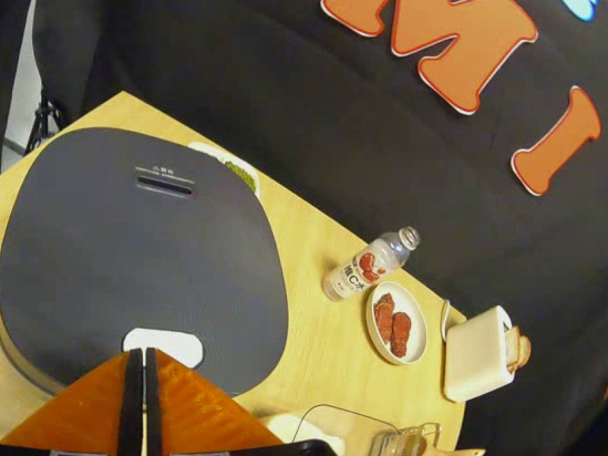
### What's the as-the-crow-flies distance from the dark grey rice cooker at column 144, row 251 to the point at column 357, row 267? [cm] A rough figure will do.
45

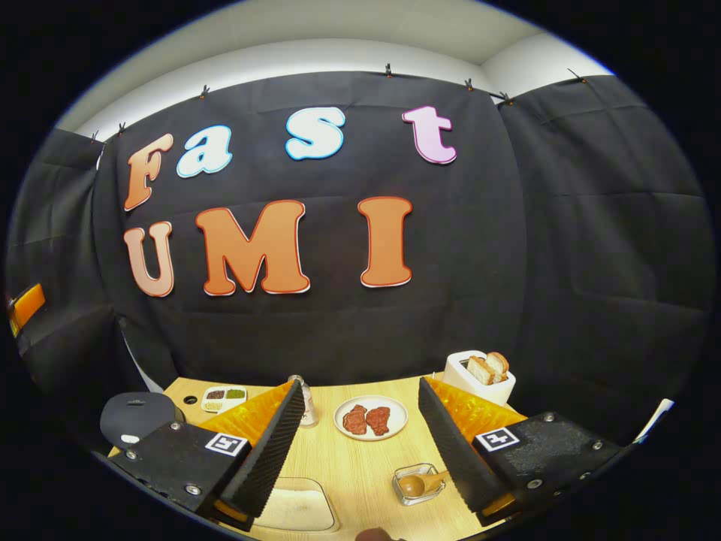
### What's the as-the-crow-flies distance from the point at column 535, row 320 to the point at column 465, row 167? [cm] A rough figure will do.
70

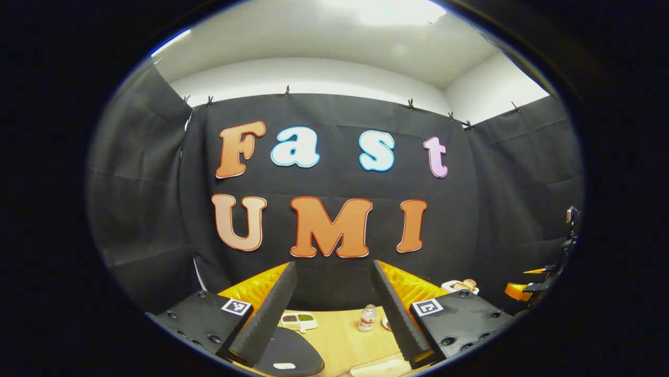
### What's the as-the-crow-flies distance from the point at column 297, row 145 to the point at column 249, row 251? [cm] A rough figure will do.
53

